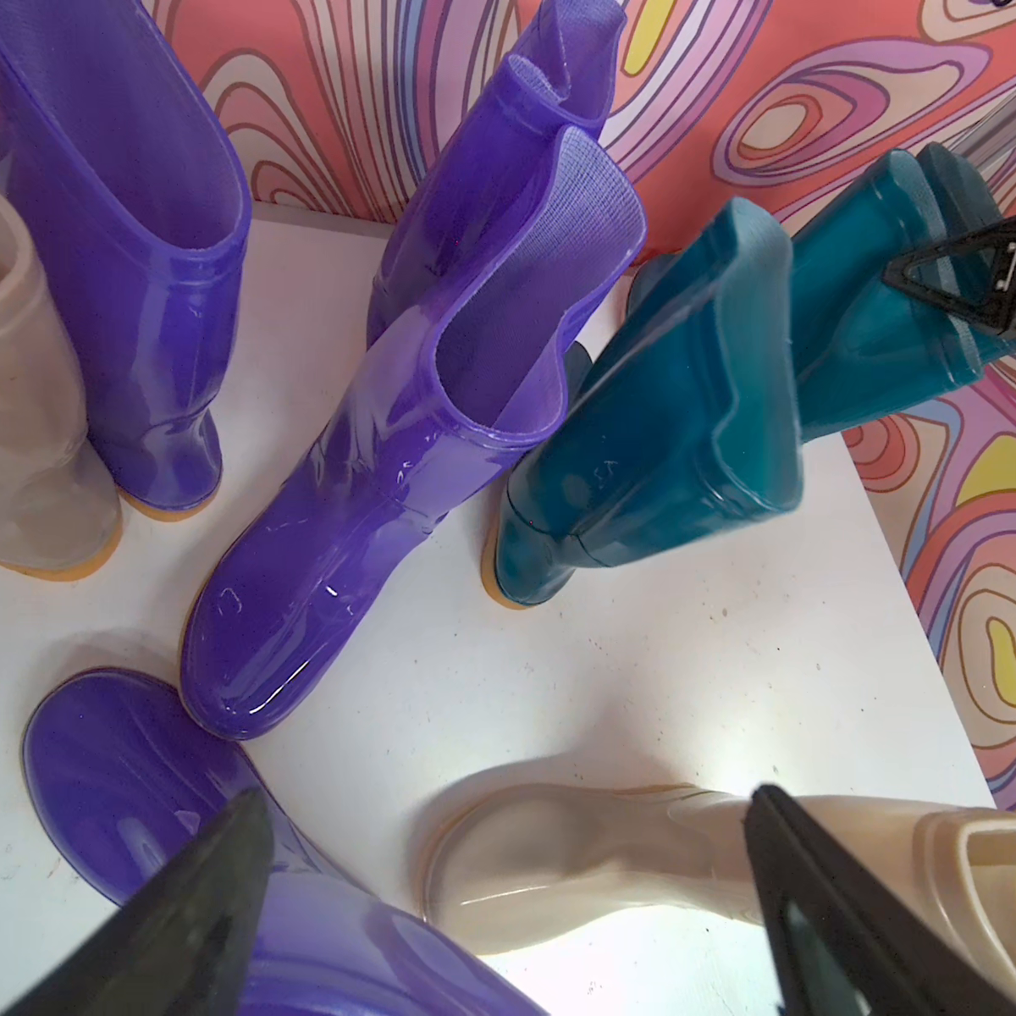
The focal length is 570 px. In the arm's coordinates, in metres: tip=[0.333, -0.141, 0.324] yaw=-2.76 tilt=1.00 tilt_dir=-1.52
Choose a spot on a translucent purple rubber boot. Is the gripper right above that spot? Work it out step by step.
Translucent purple rubber boot: pixel (129, 774)
Spot straight below the gripper: (277, 805)
Gap right in the image ≈ -0.076 m
Gap up in the image ≈ 0.013 m
Image right, in the arm's axes = (cos(yaw), sin(yaw)) = (cos(-2.76), sin(-2.76)) = (-0.928, -0.372)
Image up, in the arm's axes = (-sin(yaw), cos(yaw)) = (0.372, -0.928)
Move = gap right * image right + gap up * image up = -0.076 * (-0.928, -0.372) + 0.013 * (0.372, -0.928) = (0.075, 0.016) m
New position = tip + move = (0.333, -0.141) + (0.075, 0.016) = (0.408, -0.125) m
Distance to move = sqrt(0.075^2 + 0.016^2) = 0.077 m
Lined up (within 0.02 m)? 0.077 >= 0.02, so no
